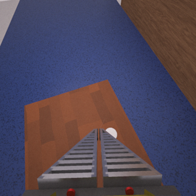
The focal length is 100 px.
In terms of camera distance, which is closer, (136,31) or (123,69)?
(123,69)

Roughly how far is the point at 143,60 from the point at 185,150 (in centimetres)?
35.4

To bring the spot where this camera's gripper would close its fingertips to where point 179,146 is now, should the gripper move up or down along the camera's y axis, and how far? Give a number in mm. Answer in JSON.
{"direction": "down", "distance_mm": 89}

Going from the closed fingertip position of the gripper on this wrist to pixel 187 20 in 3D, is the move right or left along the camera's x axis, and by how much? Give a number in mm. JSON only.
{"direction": "right", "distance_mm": 440}

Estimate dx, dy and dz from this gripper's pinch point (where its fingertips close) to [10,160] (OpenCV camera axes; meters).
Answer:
(-0.244, 0.125, 0.122)

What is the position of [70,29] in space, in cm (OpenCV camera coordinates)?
(-16.2, -39.7, 57.5)

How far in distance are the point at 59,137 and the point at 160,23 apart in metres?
0.88

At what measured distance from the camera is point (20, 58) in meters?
0.47

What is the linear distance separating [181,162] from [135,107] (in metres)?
0.18

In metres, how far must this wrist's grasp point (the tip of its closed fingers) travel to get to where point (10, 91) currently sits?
0.42

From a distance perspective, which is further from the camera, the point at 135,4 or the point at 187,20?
the point at 135,4

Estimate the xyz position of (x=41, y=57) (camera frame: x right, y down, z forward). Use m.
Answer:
(-0.267, -0.192, 0.469)

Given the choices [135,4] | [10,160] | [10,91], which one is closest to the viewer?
[10,160]

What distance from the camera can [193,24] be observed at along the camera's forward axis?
0.46 meters

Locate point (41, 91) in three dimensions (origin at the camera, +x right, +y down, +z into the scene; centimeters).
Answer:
(-21.6, -2.6, 37.9)

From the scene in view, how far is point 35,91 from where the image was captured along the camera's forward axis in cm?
37.8

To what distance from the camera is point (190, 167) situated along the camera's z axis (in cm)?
25.5

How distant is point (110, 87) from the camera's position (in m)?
0.38

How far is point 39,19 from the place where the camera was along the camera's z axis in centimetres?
64.5

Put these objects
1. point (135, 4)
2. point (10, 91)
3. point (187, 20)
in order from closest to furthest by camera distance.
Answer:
1. point (10, 91)
2. point (187, 20)
3. point (135, 4)

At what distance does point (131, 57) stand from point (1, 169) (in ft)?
1.94

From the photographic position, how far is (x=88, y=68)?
0.43 meters

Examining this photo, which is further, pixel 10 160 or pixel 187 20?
pixel 187 20

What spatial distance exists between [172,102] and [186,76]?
33.5cm

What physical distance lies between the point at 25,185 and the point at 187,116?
499mm

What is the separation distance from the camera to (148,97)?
0.35m

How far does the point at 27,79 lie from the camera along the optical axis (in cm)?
40.9
